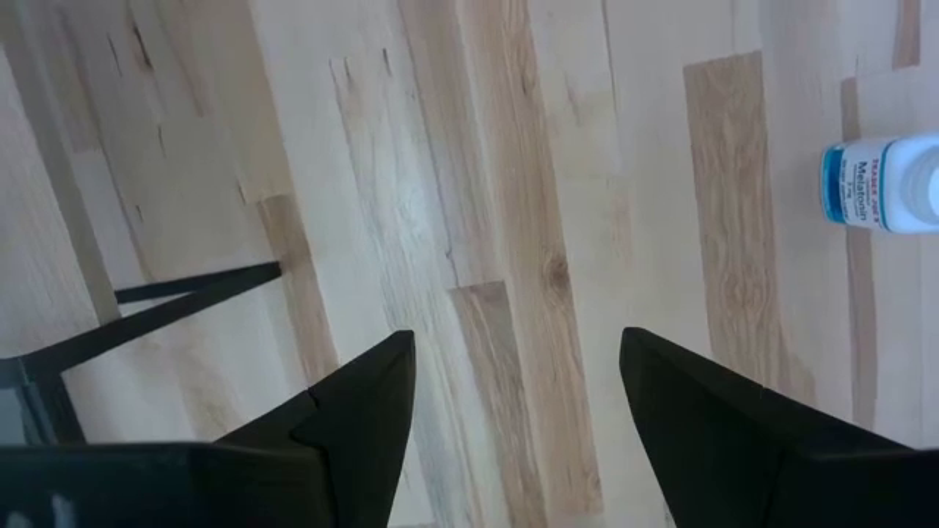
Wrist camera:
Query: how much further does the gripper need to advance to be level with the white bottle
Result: 6.1in
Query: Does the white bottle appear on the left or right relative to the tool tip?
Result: Right
